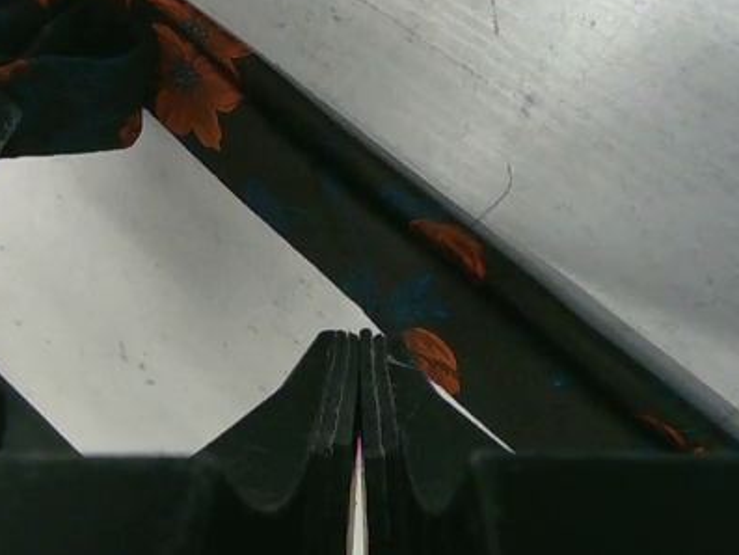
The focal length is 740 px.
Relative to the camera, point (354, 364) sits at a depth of 0.123 metres.
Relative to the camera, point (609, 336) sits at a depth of 0.168 metres.
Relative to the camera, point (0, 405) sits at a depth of 0.432 metres.
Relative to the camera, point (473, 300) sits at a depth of 0.170 metres.
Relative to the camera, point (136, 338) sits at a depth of 0.298 metres.
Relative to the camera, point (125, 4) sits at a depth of 0.188 metres.
